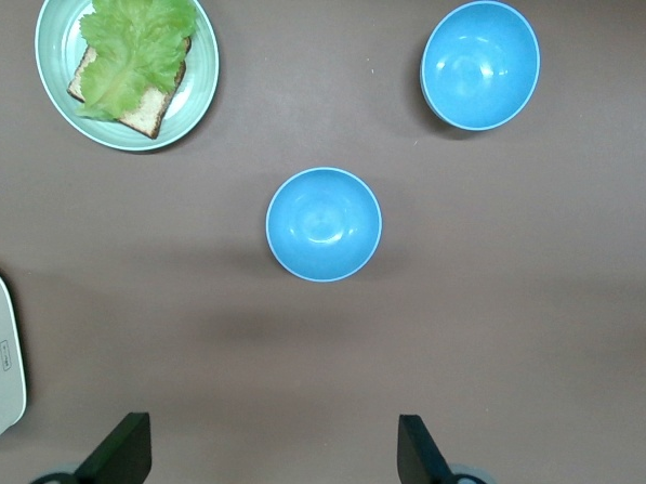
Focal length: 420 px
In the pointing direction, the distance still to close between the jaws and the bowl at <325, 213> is 36.9 cm.
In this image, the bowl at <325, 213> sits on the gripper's right.
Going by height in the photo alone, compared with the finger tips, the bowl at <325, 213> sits higher.
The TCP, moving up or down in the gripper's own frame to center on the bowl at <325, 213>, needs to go 9.3 cm up.
